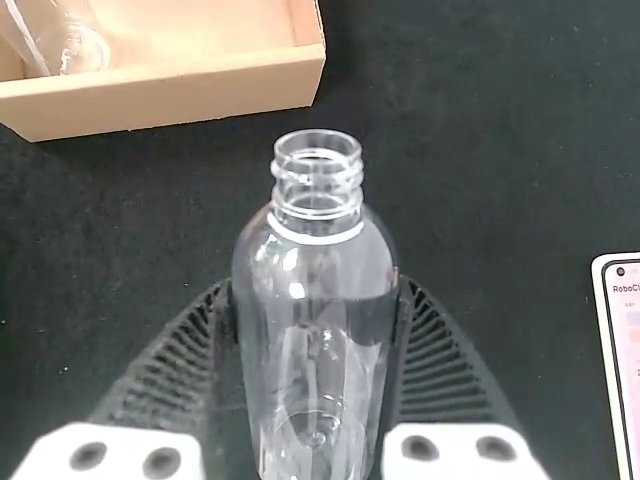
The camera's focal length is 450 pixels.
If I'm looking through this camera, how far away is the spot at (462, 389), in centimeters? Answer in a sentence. The spot at (462, 389) is at a depth of 9.1 centimeters.
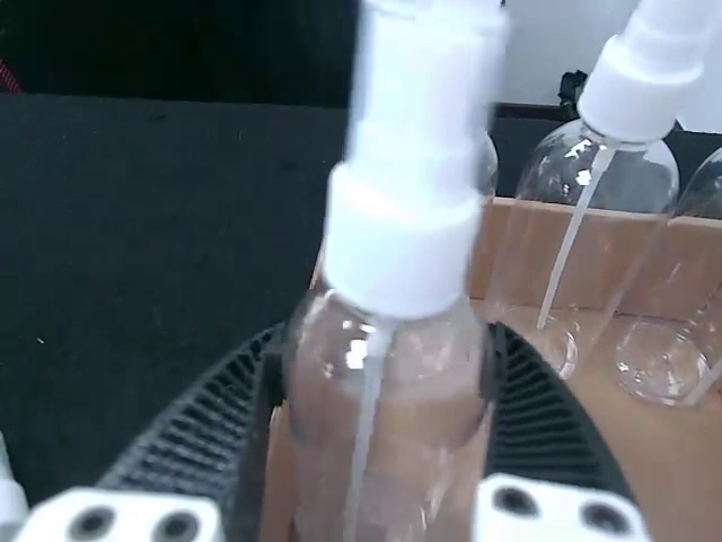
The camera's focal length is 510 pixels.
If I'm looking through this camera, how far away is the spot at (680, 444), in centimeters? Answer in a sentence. The spot at (680, 444) is at a depth of 18.2 centimeters.
